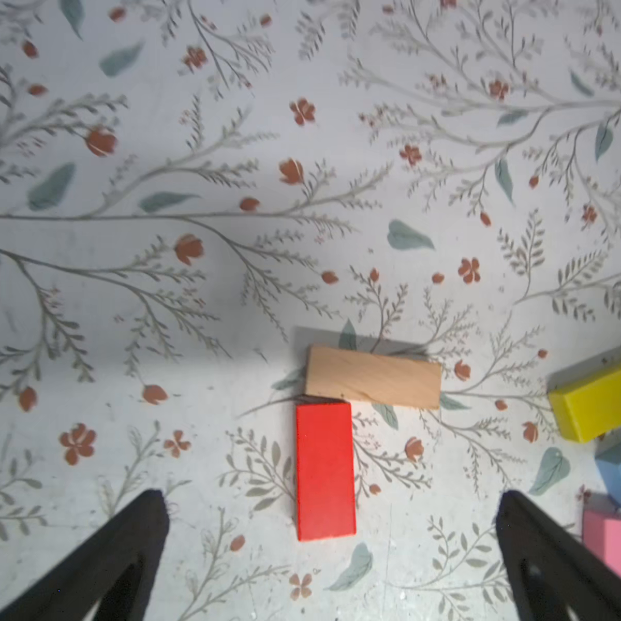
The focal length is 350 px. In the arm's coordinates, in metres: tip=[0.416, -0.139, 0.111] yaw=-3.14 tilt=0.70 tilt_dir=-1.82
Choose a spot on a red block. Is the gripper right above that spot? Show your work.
Red block: at (325, 470)
Going straight down, the gripper lands at: (296, 452)
Gap right in the image ≈ 0.015 m
Gap up in the image ≈ -0.008 m
Image right, in the arm's axes = (cos(yaw), sin(yaw)) = (cos(-3.14), sin(-3.14)) = (-1.000, -0.002)
Image up, in the arm's axes = (-sin(yaw), cos(yaw)) = (0.002, -1.000)
Move = gap right · image right + gap up · image up = 0.015 · (-1.000, -0.002) + (-0.008) · (0.002, -1.000) = (-0.015, 0.008) m
Goal = tip + move = (0.416, -0.139) + (-0.015, 0.008) = (0.401, -0.131) m
Length of the move = √((-0.015)² + 0.008²) = 0.017 m
Lined up (within 0.02 m)? 0.017 < 0.02, so yes
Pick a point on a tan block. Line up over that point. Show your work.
Tan block: at (373, 383)
Going straight down, the gripper lands at: (296, 452)
Gap right in the image ≈ 0.041 m
Gap up in the image ≈ 0.032 m
Image right, in the arm's axes = (cos(yaw), sin(yaw)) = (cos(-3.14), sin(-3.14)) = (-1.000, -0.002)
Image up, in the arm's axes = (-sin(yaw), cos(yaw)) = (0.002, -1.000)
Move = gap right · image right + gap up · image up = 0.041 · (-1.000, -0.002) + 0.032 · (0.002, -1.000) = (-0.041, -0.032) m
Goal = tip + move = (0.416, -0.139) + (-0.041, -0.032) = (0.375, -0.171) m
Length of the move = √((-0.041)² + (-0.032)²) = 0.052 m
Already lined up (within 0.02 m)? 0.052 ≥ 0.02, so no
